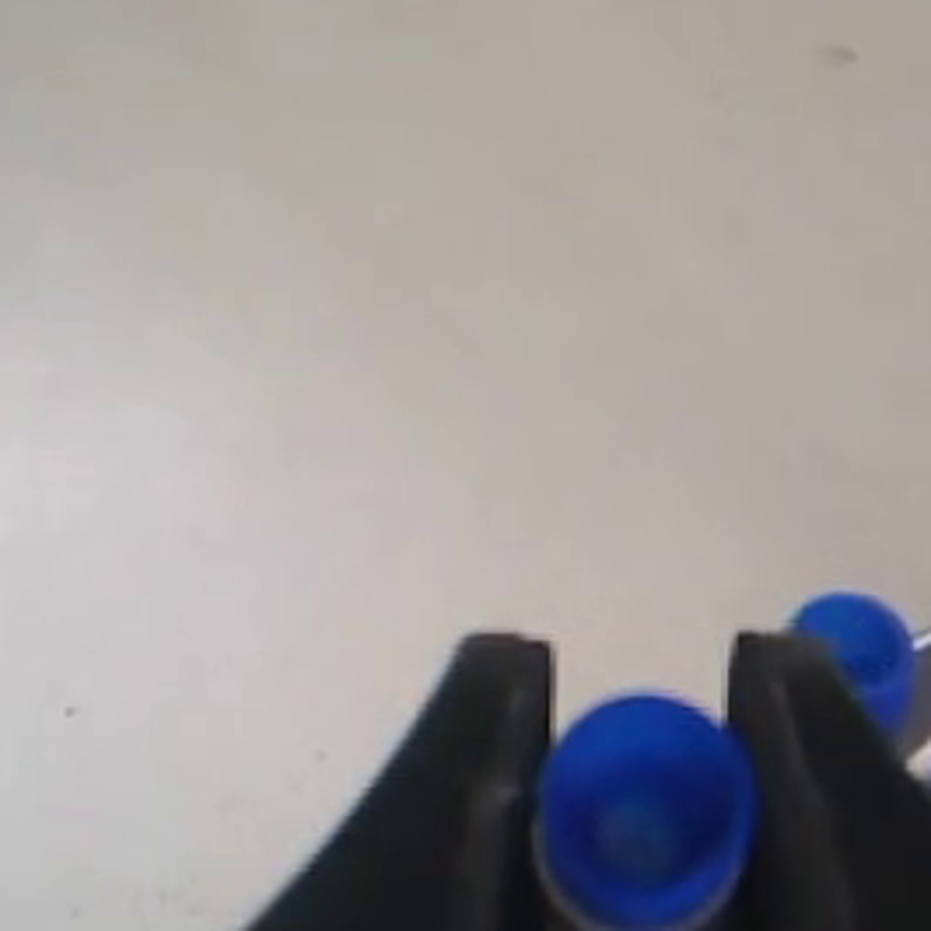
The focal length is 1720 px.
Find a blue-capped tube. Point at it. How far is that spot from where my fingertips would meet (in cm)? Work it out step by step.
Where the fingertips would meet: at (642, 758), depth ≈ 12.0 cm
Blue-capped tube: at (642, 789), depth ≈ 9.7 cm
Ahead = object depth - fingertip depth = 9.7 - 12.0 = -2.3 cm
Right of the fingertips ≈ 0.0 cm
Down from the fingertips ≈ -0.4 cm
Straight-line distance = √(ahead² + right² + down²) = √((-2.3)² + 0.0² + (-0.4)²) = 2.3 cm
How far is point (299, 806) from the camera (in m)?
0.271
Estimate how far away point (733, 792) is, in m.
0.098
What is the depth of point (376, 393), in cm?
32.9
